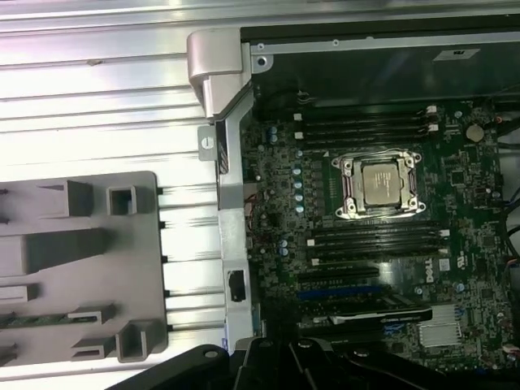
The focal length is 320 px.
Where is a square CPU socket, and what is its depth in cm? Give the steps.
Location: (382, 182)
Edge pixels: (380, 163), (383, 205)
Apparent size = sqrt((383 - 380)**2 + (205 - 163)**2) = 42 px
True size ~ 4.7 cm
Depth = focal length * true size / apparent size = 320 * 4.7 / 42 = 35.8 cm
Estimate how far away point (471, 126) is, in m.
0.359
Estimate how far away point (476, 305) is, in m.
0.357
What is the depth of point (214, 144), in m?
0.223
